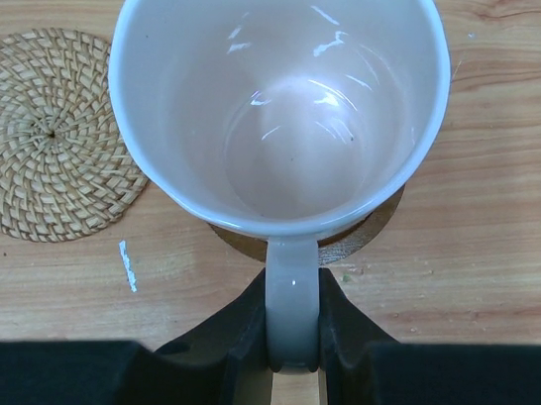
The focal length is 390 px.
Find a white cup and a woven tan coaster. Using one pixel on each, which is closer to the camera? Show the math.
White cup: at (278, 111), depth ≈ 15.5 cm
Woven tan coaster: at (71, 179), depth ≈ 18.5 cm
Depths: 15.5 < 18.5
Answer: white cup
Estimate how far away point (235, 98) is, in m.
0.146
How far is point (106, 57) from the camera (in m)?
0.192
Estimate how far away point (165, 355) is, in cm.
6.6
